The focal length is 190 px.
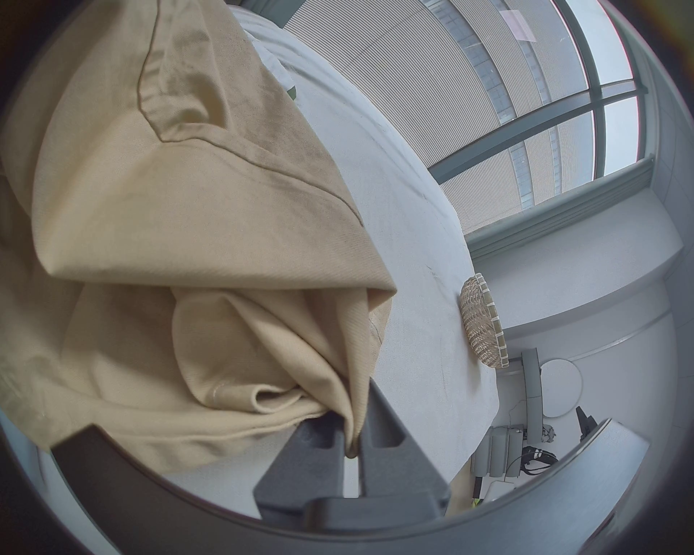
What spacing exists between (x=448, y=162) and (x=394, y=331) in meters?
1.43

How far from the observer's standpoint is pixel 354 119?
1.261 ft

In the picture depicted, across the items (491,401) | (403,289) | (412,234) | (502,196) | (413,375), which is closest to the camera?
(413,375)

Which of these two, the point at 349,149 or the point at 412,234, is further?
the point at 412,234

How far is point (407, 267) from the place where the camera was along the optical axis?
0.30 m

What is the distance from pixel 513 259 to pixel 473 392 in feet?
5.81

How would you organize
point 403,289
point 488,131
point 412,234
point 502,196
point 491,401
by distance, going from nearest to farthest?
point 403,289, point 412,234, point 491,401, point 488,131, point 502,196

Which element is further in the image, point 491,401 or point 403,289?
point 491,401

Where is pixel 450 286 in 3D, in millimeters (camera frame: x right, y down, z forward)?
(273, 23, 451)

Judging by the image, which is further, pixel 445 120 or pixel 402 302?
pixel 445 120

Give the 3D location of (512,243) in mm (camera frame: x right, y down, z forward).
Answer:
(1609, -328, 1420)

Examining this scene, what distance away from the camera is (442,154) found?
110.5 cm

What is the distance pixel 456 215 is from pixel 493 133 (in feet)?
2.24

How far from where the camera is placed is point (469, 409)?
34.2 centimetres

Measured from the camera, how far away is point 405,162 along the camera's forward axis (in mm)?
593

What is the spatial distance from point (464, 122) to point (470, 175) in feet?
1.23

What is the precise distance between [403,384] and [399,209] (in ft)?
1.04

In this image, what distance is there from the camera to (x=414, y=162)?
0.76m

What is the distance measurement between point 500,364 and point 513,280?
1.65 metres

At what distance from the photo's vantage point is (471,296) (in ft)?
1.34

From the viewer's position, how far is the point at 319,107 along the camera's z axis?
0.28 meters

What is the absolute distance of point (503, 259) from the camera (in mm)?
1537

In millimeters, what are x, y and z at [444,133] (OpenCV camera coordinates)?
(658, -964, 971)
